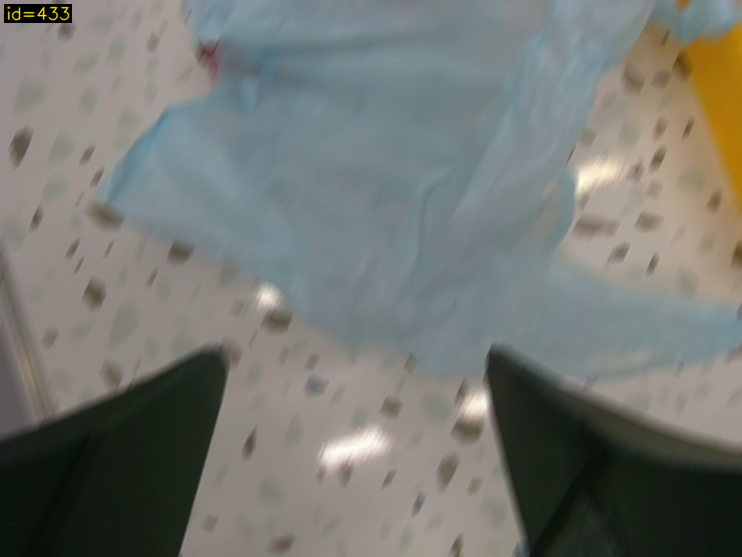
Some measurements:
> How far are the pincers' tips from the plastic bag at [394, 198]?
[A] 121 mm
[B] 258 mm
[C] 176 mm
A
